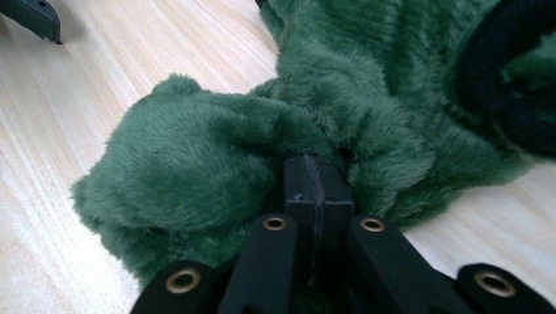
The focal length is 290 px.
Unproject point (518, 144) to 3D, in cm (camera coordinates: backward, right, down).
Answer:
(-8.7, 7.4, -0.4)

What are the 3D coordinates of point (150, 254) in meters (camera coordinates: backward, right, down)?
(-0.087, -0.039, 0.030)

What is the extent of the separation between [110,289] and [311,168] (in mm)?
90

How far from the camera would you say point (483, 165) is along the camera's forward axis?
0.099m

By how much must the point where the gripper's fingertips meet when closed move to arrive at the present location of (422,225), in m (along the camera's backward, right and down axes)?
(-0.001, 0.049, 0.019)

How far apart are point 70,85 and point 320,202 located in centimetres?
15.6

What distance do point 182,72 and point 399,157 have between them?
119 millimetres

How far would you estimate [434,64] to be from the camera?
0.092 metres

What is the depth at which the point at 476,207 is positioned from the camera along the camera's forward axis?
0.115 meters

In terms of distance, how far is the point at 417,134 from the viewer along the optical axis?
0.096 metres

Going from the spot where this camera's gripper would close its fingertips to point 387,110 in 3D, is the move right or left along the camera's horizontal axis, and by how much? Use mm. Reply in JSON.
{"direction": "right", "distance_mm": 29}

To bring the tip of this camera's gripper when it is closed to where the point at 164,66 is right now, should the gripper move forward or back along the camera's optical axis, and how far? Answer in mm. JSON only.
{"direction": "forward", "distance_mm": 45}

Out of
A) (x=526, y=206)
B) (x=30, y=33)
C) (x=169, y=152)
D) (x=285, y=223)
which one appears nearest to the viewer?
(x=285, y=223)

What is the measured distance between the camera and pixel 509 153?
96 millimetres

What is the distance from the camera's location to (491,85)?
83 millimetres

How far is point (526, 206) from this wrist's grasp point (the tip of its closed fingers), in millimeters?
93

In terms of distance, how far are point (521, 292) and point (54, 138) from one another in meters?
0.182

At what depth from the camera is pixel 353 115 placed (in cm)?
10.0

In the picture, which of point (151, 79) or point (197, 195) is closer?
point (197, 195)

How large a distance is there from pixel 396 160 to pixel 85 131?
0.143 metres

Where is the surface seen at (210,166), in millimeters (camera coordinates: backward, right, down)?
(-89, -21, 3)

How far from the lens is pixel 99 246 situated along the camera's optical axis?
115mm

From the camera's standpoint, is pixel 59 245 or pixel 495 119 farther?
pixel 59 245

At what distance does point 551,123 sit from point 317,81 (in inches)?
2.75

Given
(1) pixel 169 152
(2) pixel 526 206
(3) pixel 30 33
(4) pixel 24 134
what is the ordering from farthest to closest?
(3) pixel 30 33
(4) pixel 24 134
(2) pixel 526 206
(1) pixel 169 152

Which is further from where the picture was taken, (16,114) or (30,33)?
(30,33)

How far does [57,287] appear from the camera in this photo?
4.31 inches
